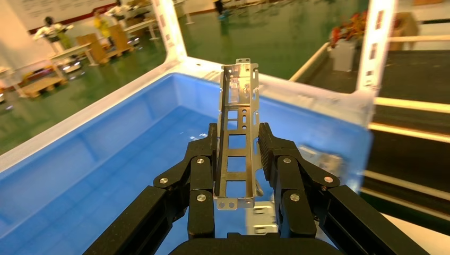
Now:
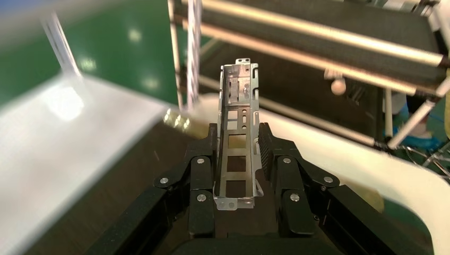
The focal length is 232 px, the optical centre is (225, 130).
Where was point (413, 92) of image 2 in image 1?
out of view
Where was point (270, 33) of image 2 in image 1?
[398, 119]
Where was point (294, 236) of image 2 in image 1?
on the gripper
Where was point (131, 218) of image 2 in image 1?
on the gripper
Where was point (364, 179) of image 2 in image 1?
out of view
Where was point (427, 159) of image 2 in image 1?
out of view
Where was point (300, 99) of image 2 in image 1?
[438, 172]
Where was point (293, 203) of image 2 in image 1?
on the gripper
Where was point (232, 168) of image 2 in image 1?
moved
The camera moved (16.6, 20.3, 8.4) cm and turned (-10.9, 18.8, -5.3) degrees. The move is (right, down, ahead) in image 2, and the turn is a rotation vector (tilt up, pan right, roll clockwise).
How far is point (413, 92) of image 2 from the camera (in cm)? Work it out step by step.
Same point in image 1: out of view, so can't triangulate
Estimated depth ≈ 81.0 cm
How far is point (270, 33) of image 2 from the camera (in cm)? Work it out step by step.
Same point in image 1: (398, 119)
Lens distortion: small
Without the rotation = (398, 119) rotated by (10.9, -18.8, 5.3) degrees = (304, 90)
Disparity in y = 90 - 33 = 57 px
Pixels from centre = 90 - 130 = -40 px
Depth = (focal length * move down - pixels from centre * move ahead) / disparity = (232 * 20.3 - (-40) * 8.4) / 57 = (4709.6 - (-336)) / 57 = 5045.6 / 57 = 88.5 cm
